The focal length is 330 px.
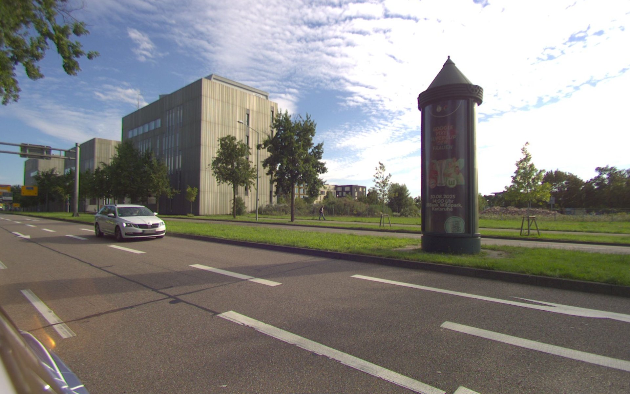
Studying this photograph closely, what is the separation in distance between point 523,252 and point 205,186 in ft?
178

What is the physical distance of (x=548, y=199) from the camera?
18.4m

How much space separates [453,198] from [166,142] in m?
66.4

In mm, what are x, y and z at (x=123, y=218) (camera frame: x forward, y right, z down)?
(13711, -7797, 937)

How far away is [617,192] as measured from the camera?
7407cm

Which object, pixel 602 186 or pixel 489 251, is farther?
pixel 602 186

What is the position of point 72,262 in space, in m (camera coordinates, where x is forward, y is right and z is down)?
(8.43, -6.13, 1.67)

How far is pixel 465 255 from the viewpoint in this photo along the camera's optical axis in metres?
8.20

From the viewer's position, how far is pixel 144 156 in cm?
6016

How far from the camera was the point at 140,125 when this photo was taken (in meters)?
74.6

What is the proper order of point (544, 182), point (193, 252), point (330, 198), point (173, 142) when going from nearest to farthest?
point (193, 252) → point (544, 182) → point (173, 142) → point (330, 198)

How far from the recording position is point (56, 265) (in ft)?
26.8

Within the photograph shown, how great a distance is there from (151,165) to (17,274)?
161 feet

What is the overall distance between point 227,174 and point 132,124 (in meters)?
54.4

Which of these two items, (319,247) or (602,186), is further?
(602,186)

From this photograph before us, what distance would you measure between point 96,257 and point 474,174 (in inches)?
411

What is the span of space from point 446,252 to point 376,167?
17.4 m

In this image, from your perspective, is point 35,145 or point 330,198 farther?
point 330,198

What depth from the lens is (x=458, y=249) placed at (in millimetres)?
8334

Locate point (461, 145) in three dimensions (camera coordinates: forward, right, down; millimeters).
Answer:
(8499, 3917, -1276)

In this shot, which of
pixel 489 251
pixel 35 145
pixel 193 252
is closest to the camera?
pixel 489 251

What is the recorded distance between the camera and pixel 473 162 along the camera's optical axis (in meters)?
8.45

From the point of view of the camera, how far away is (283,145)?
111 feet
